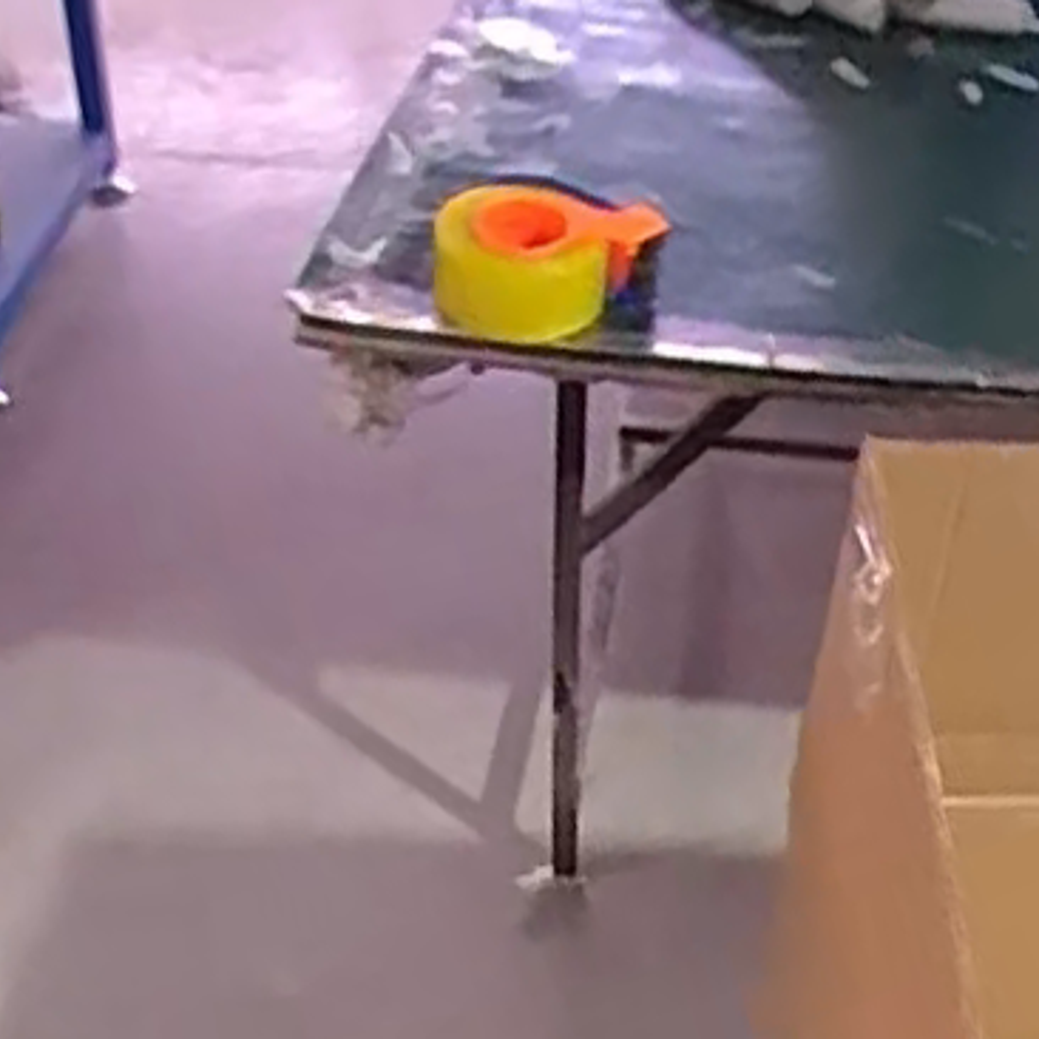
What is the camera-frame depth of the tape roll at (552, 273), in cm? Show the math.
Opposite edges: (432, 227), (671, 227)
True size across the line of sight: about 19.0 cm
Size in the image = 671 - 432 = 239 px
Focal length: about 1730 px
Distance from the camera = focal length * true size / size in the image = 1730 * 19.0 / 239 = 137.5 cm
